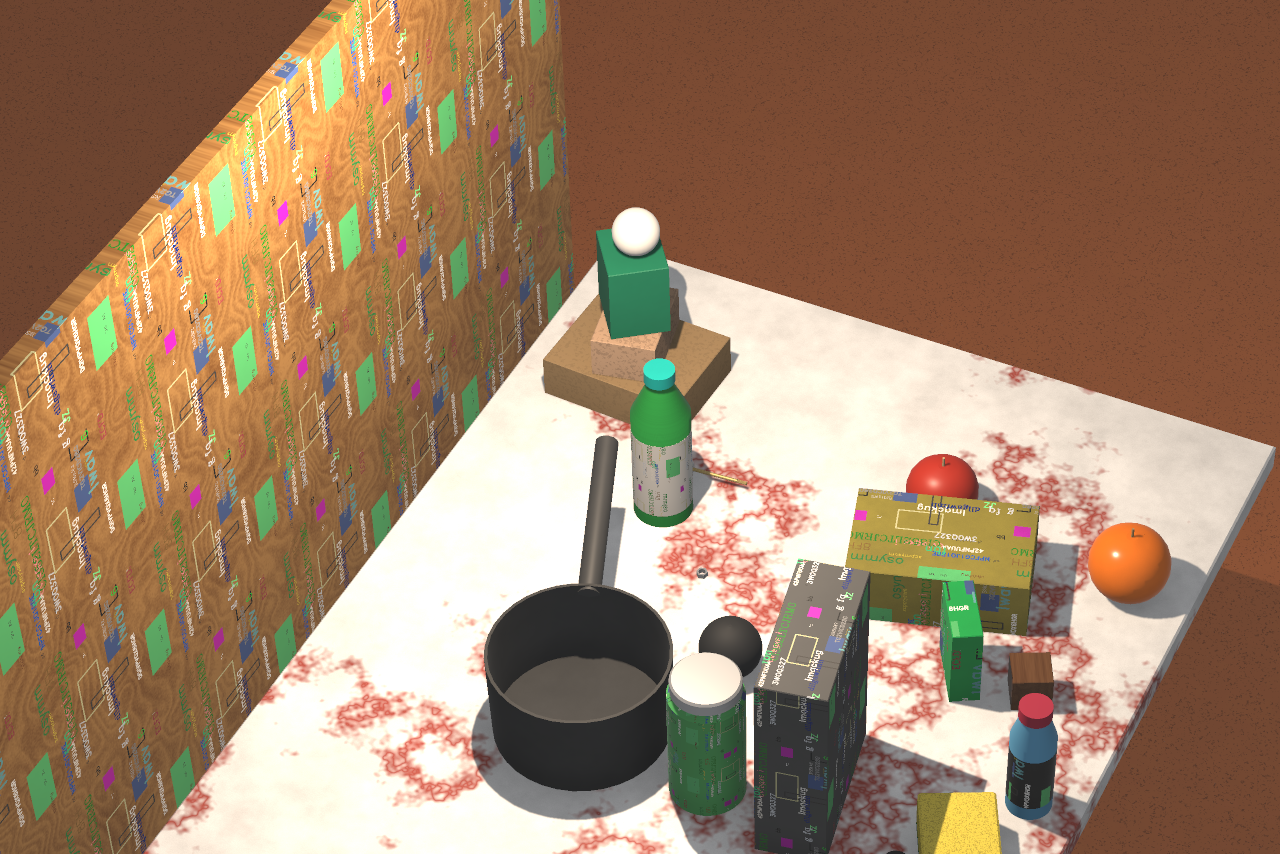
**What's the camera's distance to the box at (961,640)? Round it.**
311 cm

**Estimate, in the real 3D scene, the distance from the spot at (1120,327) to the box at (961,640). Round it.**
168 cm

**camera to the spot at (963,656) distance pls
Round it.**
312 cm

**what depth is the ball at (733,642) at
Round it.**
315 cm

